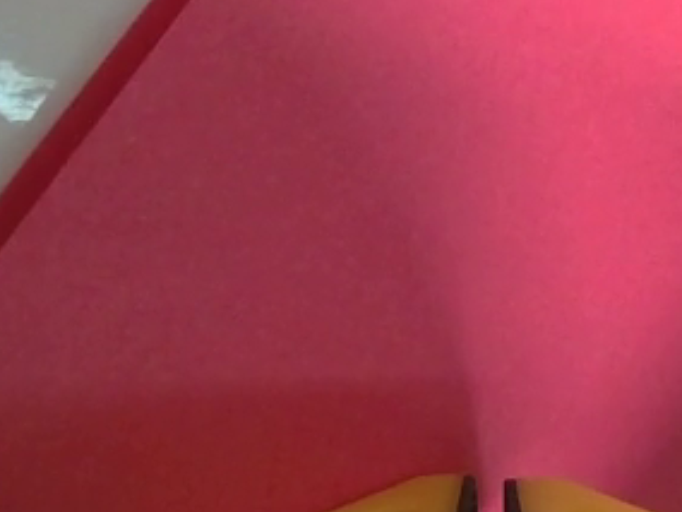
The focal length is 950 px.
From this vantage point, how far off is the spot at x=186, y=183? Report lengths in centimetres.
7.0 cm
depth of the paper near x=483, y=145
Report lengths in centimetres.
8.8 cm
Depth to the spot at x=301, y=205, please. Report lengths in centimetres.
7.6 cm
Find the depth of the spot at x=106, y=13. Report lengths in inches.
2.5 in
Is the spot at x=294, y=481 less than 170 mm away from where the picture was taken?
Yes
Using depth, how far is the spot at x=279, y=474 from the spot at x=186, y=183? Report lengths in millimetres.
27 mm
